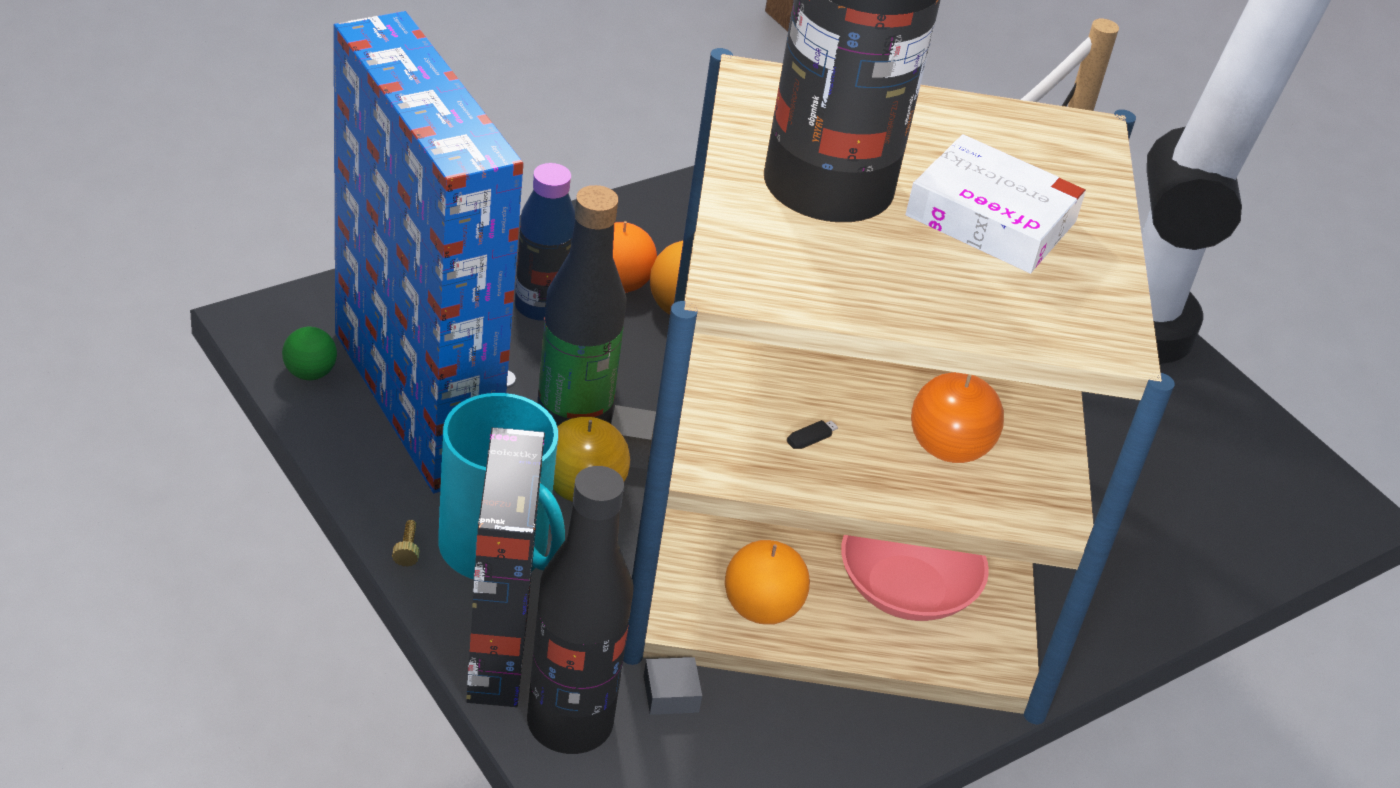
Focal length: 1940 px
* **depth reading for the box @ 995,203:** 1.2 metres.
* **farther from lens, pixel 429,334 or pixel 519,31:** Pixel 519,31.
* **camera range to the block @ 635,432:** 1.5 metres.
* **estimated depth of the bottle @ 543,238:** 1.6 metres.
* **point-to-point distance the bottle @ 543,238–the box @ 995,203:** 0.5 metres.
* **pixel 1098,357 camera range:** 1.2 metres.
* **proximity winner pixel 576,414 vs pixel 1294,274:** Pixel 576,414.
